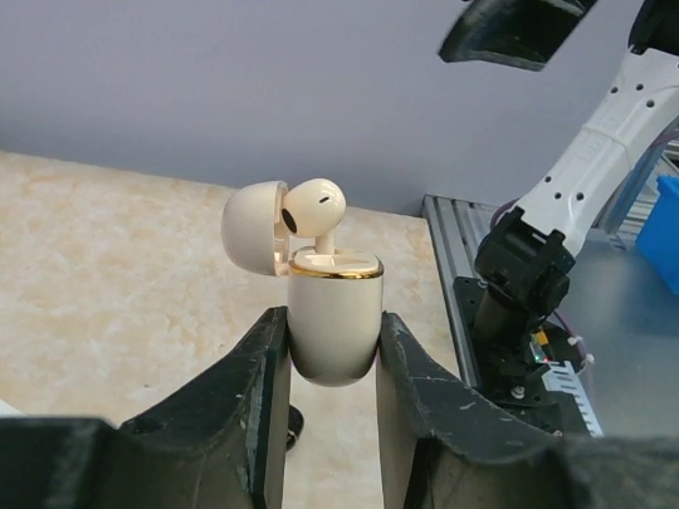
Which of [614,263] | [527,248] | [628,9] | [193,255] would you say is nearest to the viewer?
[527,248]

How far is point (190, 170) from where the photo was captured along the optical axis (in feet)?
2.778

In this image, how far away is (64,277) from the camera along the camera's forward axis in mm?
580

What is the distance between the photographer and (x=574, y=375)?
59.3 cm

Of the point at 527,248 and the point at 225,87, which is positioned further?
the point at 225,87

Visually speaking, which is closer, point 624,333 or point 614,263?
point 624,333

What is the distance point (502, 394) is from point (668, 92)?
0.316 meters

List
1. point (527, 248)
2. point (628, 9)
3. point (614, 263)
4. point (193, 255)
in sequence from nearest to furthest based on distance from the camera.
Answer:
point (527, 248), point (193, 255), point (628, 9), point (614, 263)

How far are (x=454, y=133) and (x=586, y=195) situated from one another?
33.9cm

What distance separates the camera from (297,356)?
0.126m

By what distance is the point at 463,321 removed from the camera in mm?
623

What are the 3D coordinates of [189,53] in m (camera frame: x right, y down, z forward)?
(-0.208, -0.277, 0.745)

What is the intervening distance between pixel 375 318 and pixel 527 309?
45.5 centimetres

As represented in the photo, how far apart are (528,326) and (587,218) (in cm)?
12.8

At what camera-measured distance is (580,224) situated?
511 millimetres

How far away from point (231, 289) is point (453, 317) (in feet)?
0.842

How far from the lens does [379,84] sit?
771 millimetres

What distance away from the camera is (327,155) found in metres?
0.834

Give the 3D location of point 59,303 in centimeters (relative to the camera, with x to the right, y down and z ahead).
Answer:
(-28.5, 5.0, 54.6)

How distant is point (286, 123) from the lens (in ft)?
2.640

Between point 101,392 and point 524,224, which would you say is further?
point 524,224

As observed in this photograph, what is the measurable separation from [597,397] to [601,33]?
47.9cm

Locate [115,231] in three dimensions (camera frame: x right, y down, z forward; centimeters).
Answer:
(-27.5, -2.8, 65.9)
